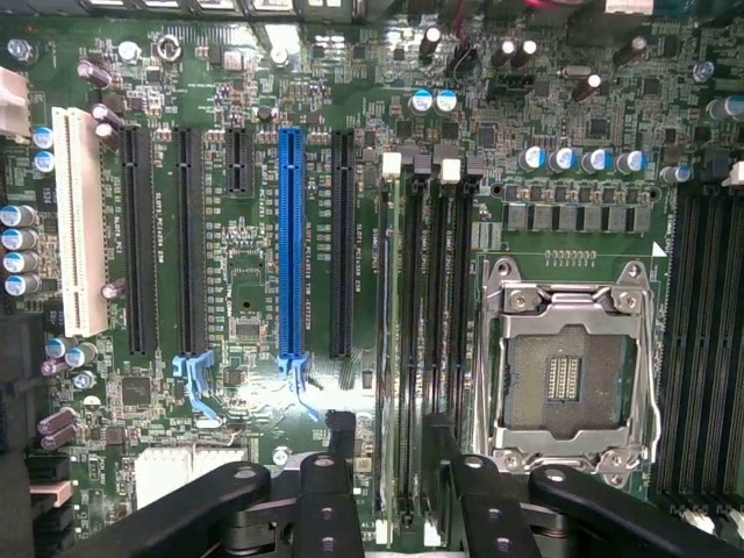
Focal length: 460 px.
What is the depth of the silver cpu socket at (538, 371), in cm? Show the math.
Actual span ≈ 7.7 cm
Edge pixels: (474, 370), (652, 375)
Apparent span = √((652 − 474)² + (375 − 370)²) = 178 px
Distance from the camera = focal length × actual span ÷ apparent span = 460 × 7.7 ÷ 178 = 19.9 cm
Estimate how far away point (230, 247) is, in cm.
18.9
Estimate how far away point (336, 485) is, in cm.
9.4
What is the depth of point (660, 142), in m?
0.189
